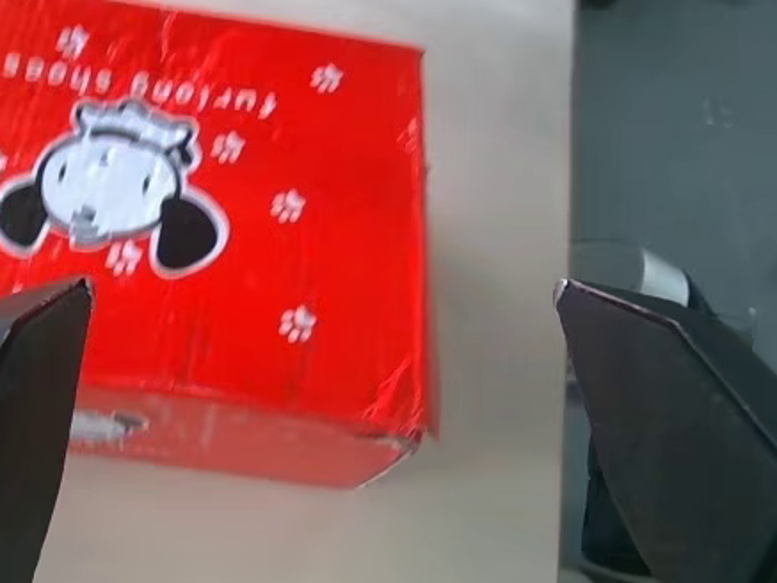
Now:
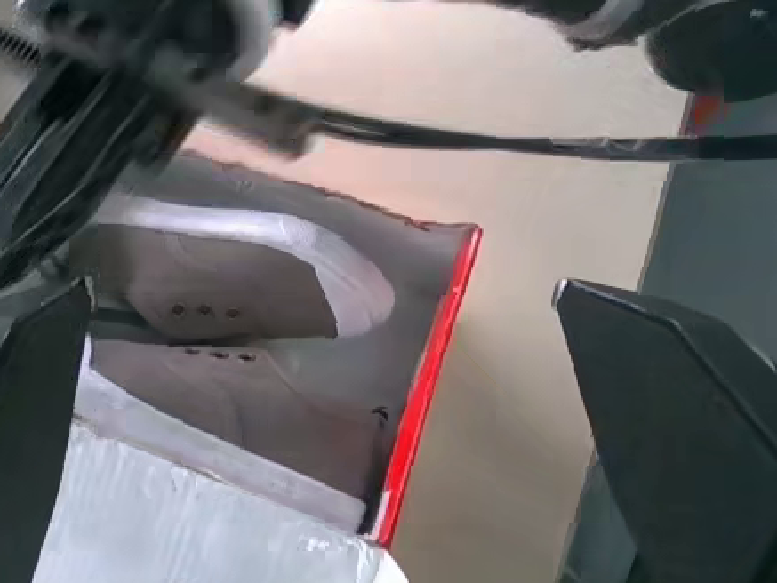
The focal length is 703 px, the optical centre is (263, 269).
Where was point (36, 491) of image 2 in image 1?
on the gripper
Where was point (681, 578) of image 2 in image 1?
on the gripper
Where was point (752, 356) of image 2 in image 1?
on the gripper
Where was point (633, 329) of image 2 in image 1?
on the gripper
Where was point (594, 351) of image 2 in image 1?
on the gripper
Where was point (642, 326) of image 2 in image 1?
on the gripper
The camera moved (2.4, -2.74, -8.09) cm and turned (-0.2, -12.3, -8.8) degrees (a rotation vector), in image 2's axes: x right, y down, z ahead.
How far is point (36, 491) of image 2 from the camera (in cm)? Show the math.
Same point in image 1: it moves with the camera, so can't triangulate
Depth ~ 8.2 cm
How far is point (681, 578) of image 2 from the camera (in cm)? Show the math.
Same point in image 1: it moves with the camera, so can't triangulate
Depth ~ 7.4 cm
